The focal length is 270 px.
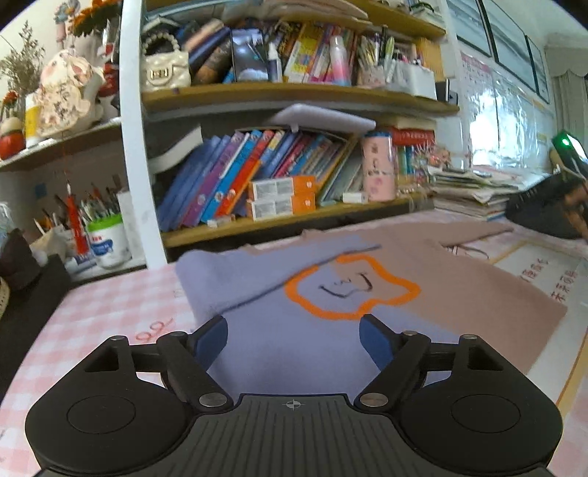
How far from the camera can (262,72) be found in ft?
1.58

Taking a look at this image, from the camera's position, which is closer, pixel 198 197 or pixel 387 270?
pixel 387 270

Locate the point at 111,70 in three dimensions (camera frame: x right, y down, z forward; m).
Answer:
(-0.405, -0.403, 0.399)

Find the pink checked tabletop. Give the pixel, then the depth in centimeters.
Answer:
[110,312], 31.5 centimeters

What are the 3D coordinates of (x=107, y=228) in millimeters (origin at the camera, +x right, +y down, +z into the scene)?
(-380, -50, 462)

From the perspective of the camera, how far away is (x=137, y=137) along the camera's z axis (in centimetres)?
39.2

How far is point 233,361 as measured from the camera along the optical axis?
21.1cm

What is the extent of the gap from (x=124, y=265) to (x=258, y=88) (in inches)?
18.04

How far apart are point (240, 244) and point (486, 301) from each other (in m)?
0.47

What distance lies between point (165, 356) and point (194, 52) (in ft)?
2.00

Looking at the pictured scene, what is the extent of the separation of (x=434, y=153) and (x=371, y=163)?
29.4 centimetres

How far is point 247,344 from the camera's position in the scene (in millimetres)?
233

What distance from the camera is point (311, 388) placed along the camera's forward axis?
0.18 meters

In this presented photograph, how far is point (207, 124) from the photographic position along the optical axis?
58.6 centimetres

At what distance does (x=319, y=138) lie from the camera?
2.032 feet

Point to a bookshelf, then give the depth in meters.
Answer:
(296, 219), 0.581 meters

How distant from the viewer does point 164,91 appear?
1.317 ft

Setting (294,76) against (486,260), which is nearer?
(486,260)

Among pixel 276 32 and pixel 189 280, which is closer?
pixel 189 280
